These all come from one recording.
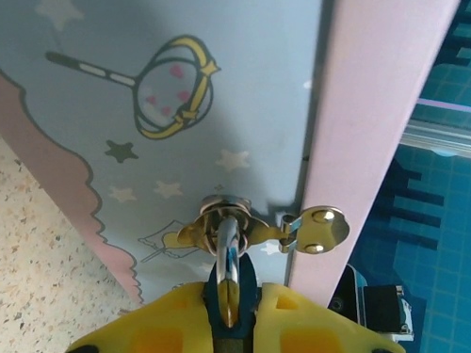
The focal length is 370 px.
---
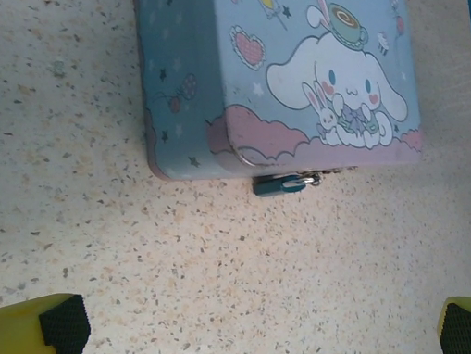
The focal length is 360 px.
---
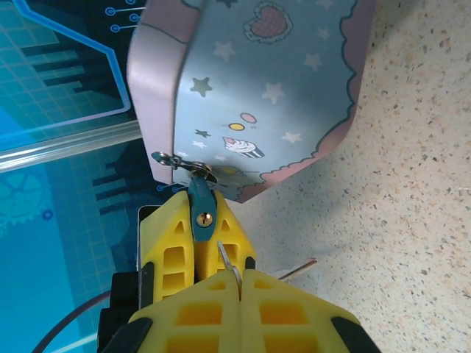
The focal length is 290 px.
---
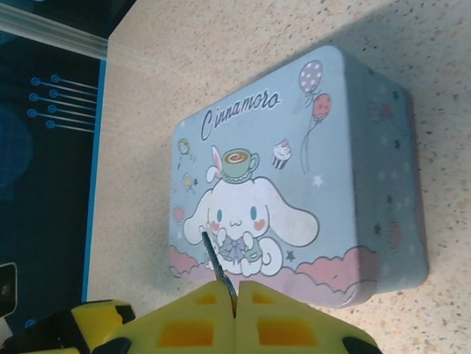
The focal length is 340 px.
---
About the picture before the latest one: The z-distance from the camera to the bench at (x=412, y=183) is 6 in.
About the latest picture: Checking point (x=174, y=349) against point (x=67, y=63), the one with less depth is point (x=174, y=349).
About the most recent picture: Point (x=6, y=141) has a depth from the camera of 28 in.
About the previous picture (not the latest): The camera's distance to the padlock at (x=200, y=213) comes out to 5 in.
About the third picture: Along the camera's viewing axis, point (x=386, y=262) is 8 in out.
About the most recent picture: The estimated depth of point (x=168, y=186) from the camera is 18 in.
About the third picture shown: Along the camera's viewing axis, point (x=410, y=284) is 7 in out.
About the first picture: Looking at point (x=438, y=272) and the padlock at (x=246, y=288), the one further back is point (x=438, y=272).
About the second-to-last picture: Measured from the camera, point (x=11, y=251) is 28 in away.
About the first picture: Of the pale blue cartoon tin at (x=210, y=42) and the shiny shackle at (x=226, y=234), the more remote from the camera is the shiny shackle.
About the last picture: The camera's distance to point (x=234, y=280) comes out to 8 in.
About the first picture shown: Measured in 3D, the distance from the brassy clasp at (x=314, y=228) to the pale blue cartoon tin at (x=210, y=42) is 2 in.
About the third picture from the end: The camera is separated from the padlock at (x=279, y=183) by 9 in.
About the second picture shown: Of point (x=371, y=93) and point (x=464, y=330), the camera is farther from point (x=371, y=93).
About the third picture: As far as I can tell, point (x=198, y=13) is 3 in from the camera.
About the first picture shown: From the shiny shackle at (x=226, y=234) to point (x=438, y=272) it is 27 in.
